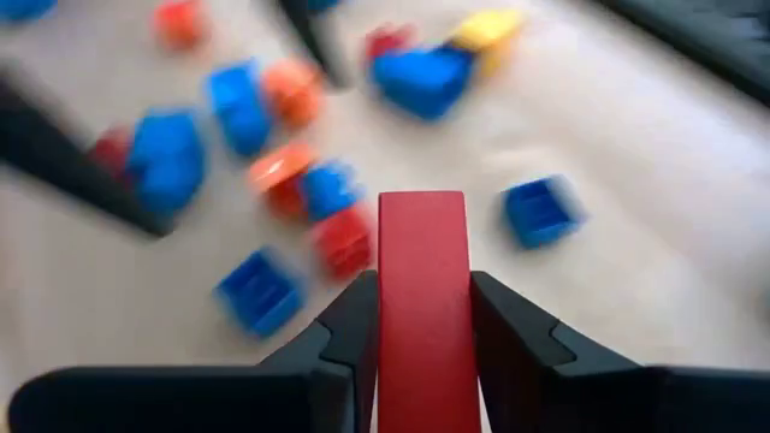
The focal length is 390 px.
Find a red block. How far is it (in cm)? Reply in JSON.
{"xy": [428, 390], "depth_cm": 8.8}
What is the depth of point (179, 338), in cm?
20.1
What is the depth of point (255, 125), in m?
0.251
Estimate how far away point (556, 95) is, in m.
0.301
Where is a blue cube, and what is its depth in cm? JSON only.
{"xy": [260, 292], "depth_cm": 19.4}
